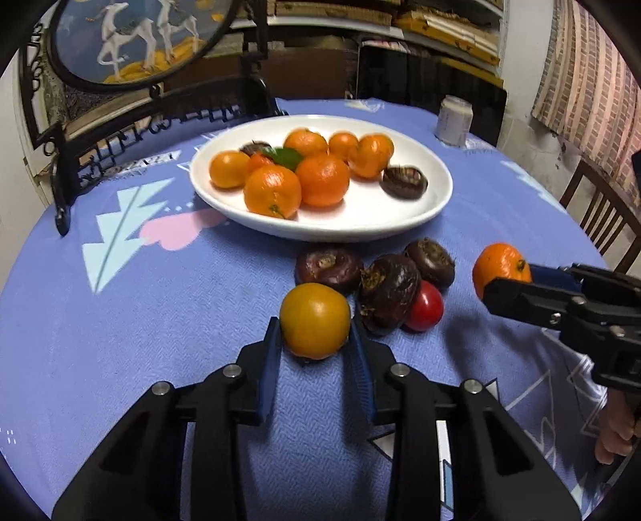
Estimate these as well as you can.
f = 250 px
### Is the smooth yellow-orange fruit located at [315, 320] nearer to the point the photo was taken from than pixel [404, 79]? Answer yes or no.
yes

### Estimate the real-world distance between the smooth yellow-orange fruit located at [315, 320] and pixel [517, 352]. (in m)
Around 0.150 metres.

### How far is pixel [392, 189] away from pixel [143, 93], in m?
My estimate is 1.126 metres.

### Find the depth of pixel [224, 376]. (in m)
That's 0.074 metres.

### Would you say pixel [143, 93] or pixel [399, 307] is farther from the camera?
Pixel [143, 93] sits farther back.

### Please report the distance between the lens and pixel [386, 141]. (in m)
Depth: 0.219 metres.

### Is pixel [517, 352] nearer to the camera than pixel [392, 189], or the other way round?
The closer one is pixel [517, 352].

